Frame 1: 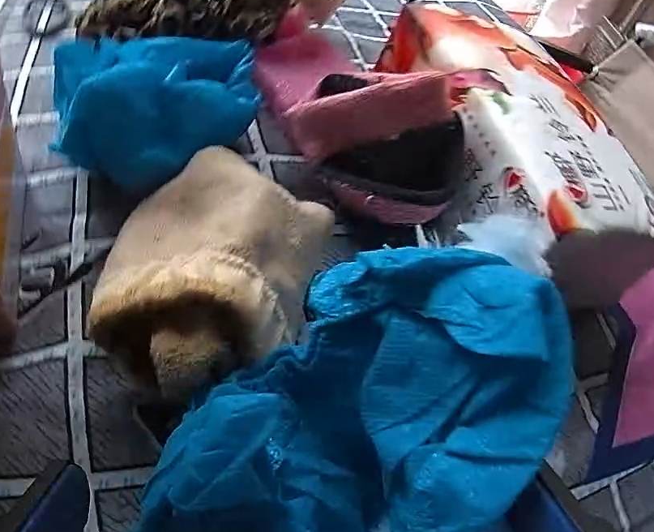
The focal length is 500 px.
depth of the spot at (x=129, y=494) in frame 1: 13 centimetres.
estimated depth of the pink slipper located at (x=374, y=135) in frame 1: 18 centimetres.
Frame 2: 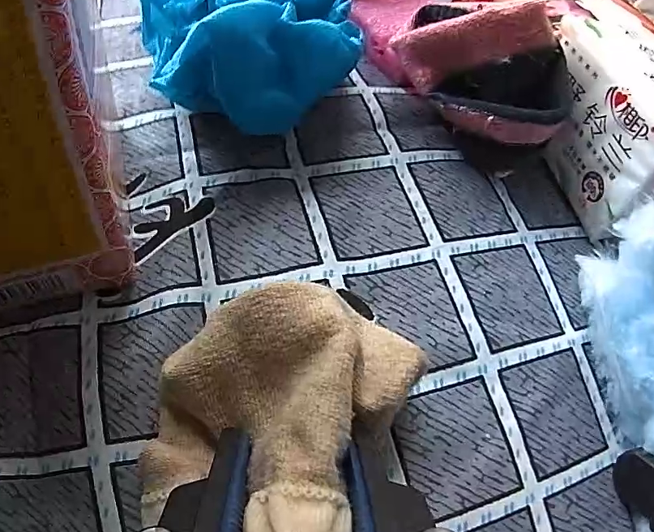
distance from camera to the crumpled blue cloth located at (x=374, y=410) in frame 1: 11 centimetres.
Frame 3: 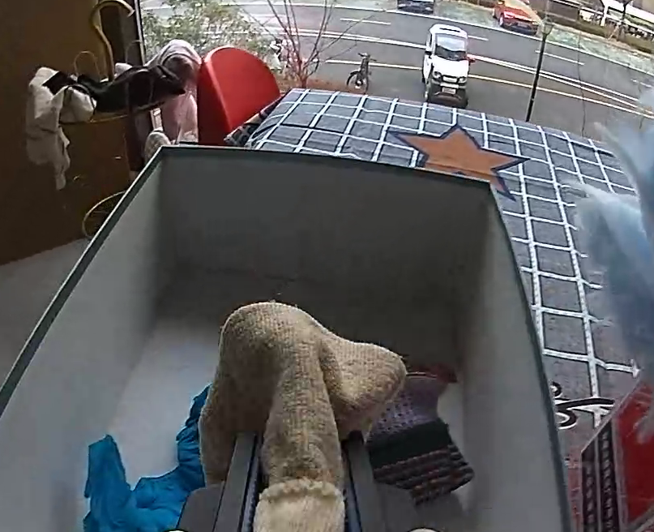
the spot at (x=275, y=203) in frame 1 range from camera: 15 centimetres.
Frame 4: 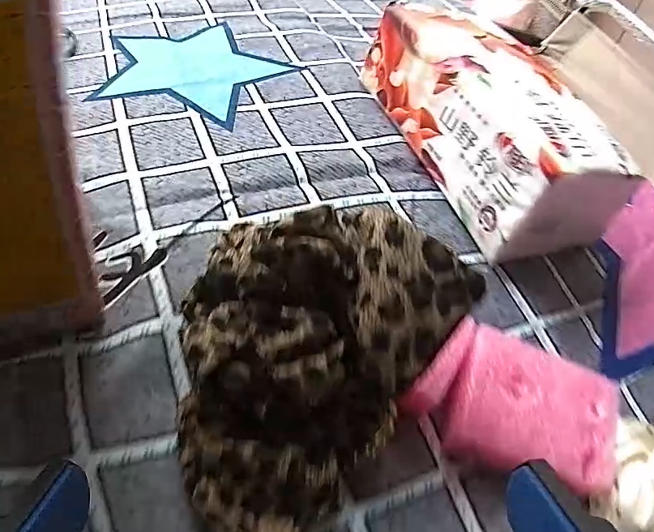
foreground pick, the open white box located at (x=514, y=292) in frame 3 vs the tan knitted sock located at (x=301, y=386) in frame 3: The tan knitted sock.
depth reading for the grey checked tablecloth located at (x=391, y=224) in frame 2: 18 centimetres.
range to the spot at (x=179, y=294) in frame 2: 15 centimetres.
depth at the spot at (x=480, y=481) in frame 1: 9 centimetres.
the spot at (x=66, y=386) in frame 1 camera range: 14 centimetres.
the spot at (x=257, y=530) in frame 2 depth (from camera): 9 centimetres.
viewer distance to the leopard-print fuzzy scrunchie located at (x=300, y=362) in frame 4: 13 centimetres.
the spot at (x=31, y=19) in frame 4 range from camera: 8 centimetres.
